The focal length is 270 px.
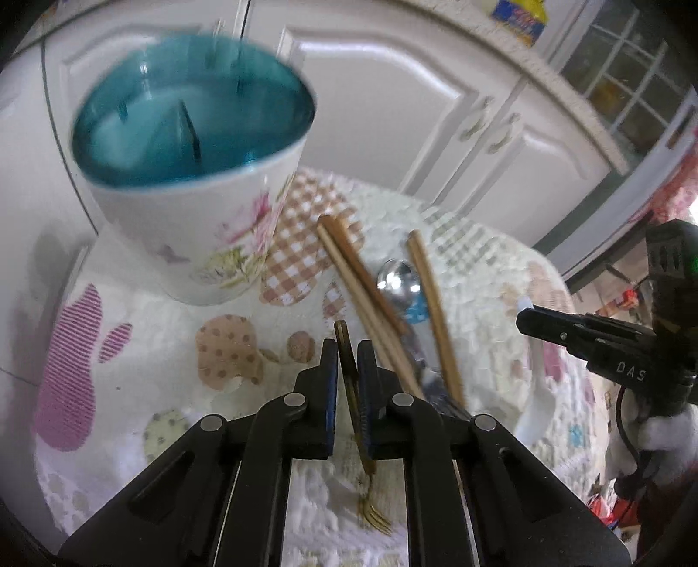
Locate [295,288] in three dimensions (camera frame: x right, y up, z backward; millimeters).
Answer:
(-35, -2, -189)

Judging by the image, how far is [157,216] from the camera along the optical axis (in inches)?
3.02

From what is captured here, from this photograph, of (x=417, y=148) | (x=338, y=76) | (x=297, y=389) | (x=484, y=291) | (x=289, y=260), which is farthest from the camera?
(x=417, y=148)

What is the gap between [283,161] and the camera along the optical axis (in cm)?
9.5

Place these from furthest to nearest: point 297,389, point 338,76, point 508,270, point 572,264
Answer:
point 572,264 > point 338,76 > point 508,270 > point 297,389

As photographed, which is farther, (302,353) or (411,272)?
(411,272)

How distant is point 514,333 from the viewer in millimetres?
235

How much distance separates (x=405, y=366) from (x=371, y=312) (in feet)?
0.149

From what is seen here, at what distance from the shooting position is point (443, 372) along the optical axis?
0.188m

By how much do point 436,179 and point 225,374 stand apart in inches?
20.57

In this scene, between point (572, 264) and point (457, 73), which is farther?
point (572, 264)

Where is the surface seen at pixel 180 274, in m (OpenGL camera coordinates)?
(-0.083, 0.006, -0.117)

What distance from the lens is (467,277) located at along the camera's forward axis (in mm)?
250

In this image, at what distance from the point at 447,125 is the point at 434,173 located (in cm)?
11.6

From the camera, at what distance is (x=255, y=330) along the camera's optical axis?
0.165 metres

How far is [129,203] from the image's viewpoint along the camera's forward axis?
6.7 cm

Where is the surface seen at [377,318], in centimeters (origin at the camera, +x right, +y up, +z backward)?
(2.2, -2.3, -18.7)

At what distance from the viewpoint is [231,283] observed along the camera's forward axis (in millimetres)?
151

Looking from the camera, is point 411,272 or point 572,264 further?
point 572,264

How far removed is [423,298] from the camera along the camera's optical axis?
0.721ft

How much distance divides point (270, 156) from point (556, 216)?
32.71 inches

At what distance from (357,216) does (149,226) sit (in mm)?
188

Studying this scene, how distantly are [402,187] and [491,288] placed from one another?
34.2 cm
